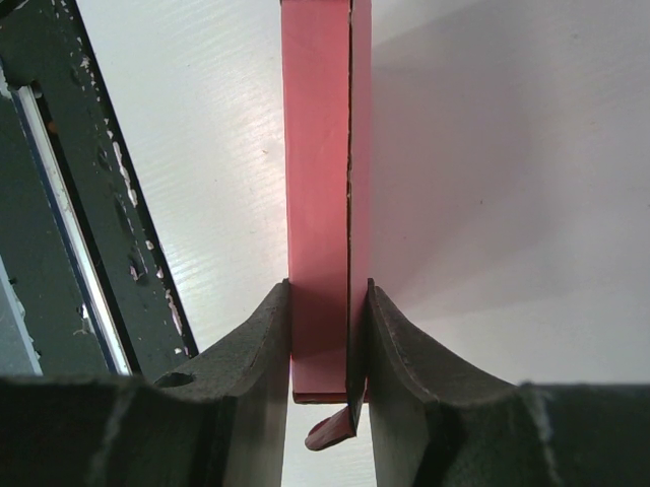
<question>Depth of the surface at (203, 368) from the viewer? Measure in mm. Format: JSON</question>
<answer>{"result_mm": 79}</answer>
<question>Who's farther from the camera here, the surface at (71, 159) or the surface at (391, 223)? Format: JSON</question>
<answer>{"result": "surface at (71, 159)"}</answer>
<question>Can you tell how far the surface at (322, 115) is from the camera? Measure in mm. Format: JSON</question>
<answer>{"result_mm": 131}</answer>
